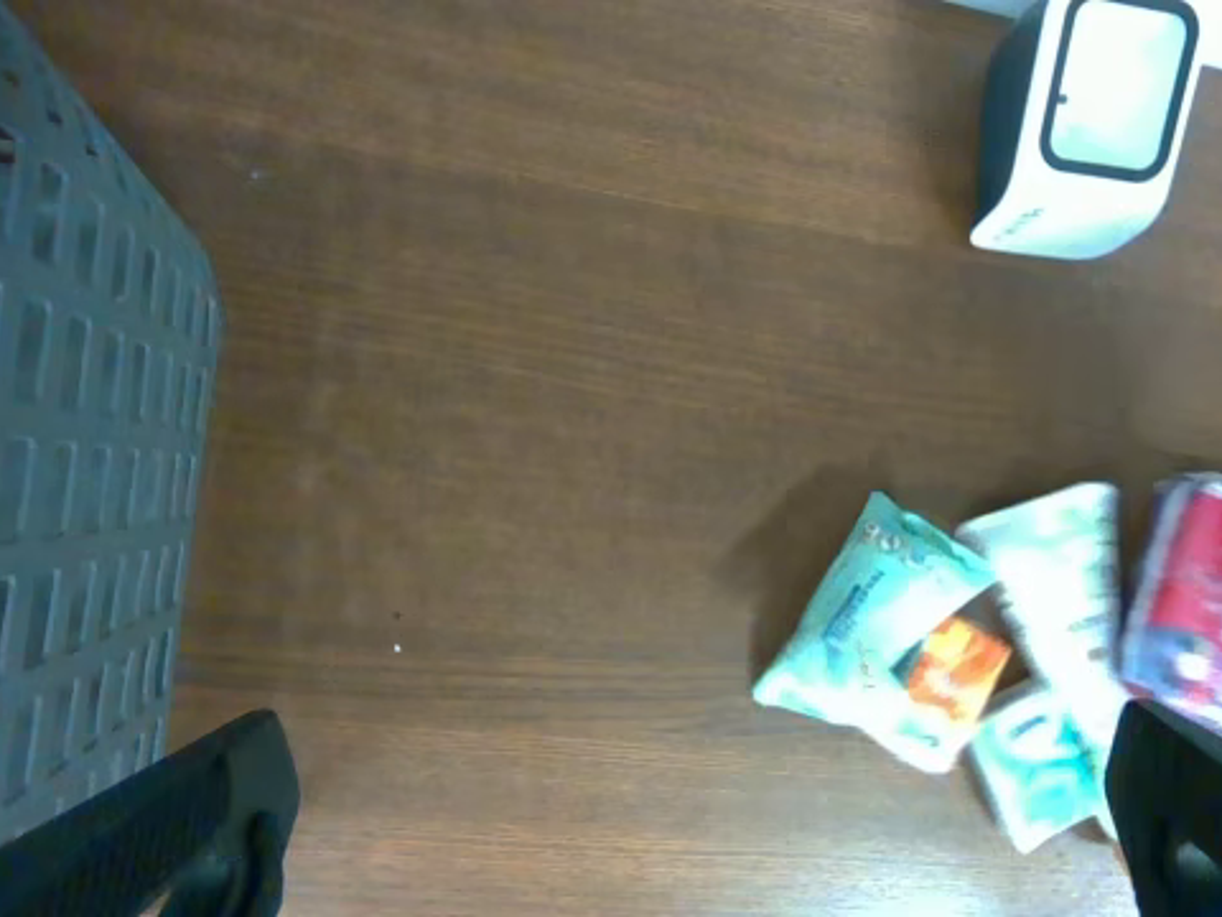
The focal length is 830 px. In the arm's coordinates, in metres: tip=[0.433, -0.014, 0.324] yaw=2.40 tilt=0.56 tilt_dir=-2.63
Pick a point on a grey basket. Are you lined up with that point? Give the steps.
Grey basket: at (57, 319)
Going straight down, the gripper lands at: (579, 573)
Error right in the image ≈ -0.152 m
Error up in the image ≈ 0.080 m
Image right, in the arm's axes = (cos(yaw), sin(yaw)) = (cos(2.40), sin(2.40)) = (-0.737, 0.675)
Image up, in the arm's axes = (-sin(yaw), cos(yaw)) = (-0.675, -0.737)
Move = error right × image right + error up × image up = -0.152 × (-0.737, 0.675) + 0.080 × (-0.675, -0.737) = (0.058, -0.162) m
Goal = tip + move = (0.433, -0.014) + (0.058, -0.162) = (0.491, -0.176) m
Distance to move = √(0.058² + (-0.162)²) = 0.172 m
Lined up (within 0.02 m)? 0.172 ≥ 0.02, so no
